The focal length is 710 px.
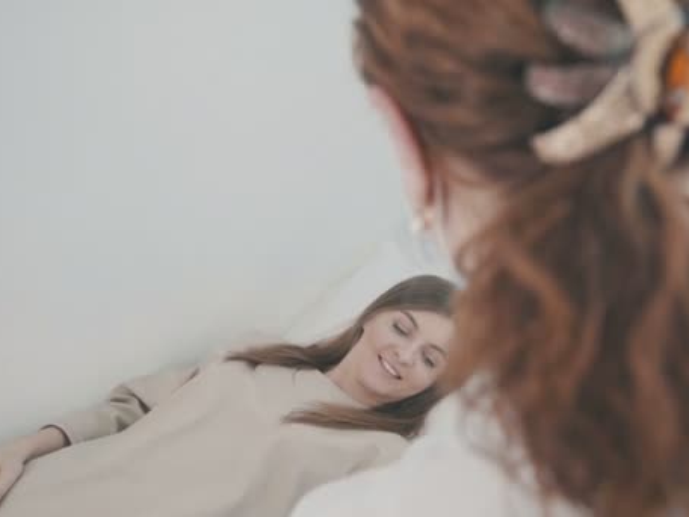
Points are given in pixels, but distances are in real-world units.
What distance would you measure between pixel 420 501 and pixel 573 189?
27 centimetres

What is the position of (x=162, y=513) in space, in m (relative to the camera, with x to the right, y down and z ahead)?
(-0.25, 0.35, 0.99)

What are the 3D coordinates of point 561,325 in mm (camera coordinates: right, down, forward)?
(129, 40, 421)

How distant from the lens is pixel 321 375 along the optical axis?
1.21 metres

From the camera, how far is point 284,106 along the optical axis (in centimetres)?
131

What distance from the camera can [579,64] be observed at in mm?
448

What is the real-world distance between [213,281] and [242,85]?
37 cm

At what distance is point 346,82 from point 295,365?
0.55 m

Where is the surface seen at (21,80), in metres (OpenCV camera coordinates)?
(-0.43, -0.24, 0.99)

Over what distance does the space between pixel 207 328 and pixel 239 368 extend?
0.24m

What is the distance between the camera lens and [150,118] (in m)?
1.13

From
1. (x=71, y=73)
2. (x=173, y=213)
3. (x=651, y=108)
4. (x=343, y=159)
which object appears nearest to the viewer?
(x=651, y=108)

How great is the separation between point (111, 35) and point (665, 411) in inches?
36.0

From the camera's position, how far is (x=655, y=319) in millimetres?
408

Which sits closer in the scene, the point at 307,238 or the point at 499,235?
the point at 499,235

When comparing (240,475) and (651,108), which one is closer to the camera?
(651,108)

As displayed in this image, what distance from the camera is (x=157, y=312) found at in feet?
4.25

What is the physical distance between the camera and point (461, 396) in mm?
535

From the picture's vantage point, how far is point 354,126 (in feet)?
4.73

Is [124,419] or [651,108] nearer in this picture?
[651,108]

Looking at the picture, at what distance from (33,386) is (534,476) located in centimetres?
93

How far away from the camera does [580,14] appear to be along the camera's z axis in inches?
17.4

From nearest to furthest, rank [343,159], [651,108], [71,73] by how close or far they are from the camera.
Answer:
[651,108] < [71,73] < [343,159]
